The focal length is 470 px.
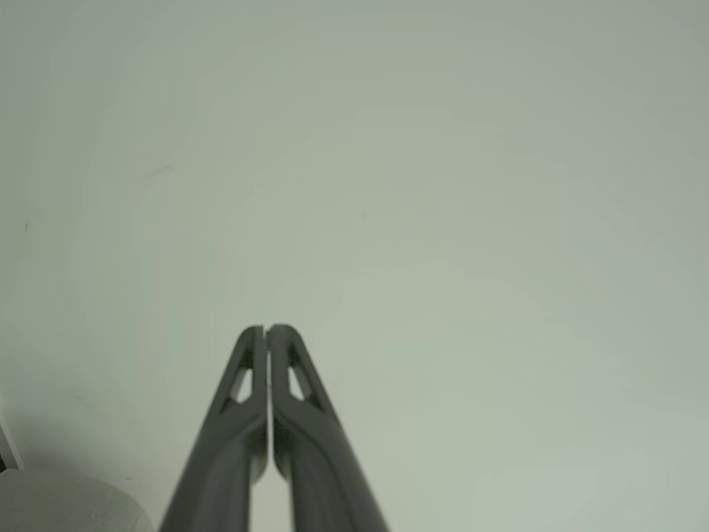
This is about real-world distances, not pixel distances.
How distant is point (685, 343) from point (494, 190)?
0.384m

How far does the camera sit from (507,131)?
0.574 m

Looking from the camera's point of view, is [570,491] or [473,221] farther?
[570,491]

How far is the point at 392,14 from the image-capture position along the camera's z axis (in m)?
0.500

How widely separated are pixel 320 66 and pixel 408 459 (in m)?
0.627

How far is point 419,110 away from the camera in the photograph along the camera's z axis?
1.798 feet

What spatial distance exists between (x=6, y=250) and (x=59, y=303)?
0.097m

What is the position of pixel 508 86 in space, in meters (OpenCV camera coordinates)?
(0.158, -0.189, 0.551)

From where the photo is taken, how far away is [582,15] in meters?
0.530

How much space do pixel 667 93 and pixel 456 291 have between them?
1.002ft

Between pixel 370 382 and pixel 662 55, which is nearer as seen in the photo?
pixel 662 55

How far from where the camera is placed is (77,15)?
44.2 cm

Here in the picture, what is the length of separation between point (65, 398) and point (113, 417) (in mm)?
80

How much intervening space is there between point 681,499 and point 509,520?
29.4 centimetres

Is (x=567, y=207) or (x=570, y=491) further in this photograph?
(x=570, y=491)

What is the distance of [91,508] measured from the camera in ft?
1.866

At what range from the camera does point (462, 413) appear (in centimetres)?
77.1

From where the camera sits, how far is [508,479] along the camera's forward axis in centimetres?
85.6

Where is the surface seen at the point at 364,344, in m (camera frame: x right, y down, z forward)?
(0.014, 0.112, 0.686)

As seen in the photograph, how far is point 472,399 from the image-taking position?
759 millimetres

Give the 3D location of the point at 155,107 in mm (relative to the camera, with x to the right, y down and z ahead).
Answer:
(-215, -175, 495)

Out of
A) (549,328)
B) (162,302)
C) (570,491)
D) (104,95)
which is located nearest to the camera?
(104,95)

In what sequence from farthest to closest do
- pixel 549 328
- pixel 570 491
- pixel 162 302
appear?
pixel 570 491
pixel 549 328
pixel 162 302
